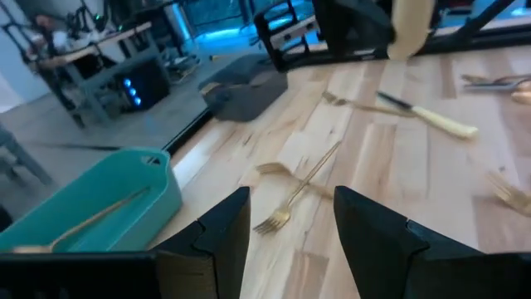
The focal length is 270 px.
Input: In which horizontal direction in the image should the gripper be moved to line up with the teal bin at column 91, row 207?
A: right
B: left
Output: B
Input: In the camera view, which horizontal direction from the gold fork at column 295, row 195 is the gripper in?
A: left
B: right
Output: A
